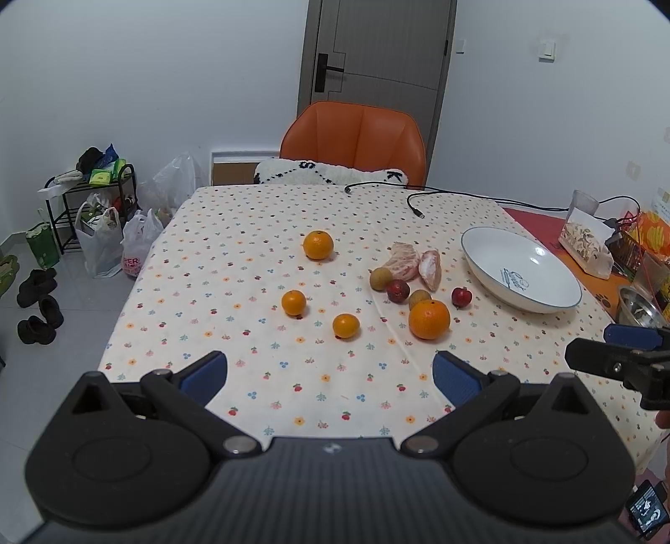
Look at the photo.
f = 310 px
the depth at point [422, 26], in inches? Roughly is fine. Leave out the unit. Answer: 53
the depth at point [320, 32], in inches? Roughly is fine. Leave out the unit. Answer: 52
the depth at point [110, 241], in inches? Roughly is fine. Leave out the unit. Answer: 53
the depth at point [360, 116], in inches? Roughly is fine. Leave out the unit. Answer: 38
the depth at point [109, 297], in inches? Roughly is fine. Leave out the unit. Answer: 52
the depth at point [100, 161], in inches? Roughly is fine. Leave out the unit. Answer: 52
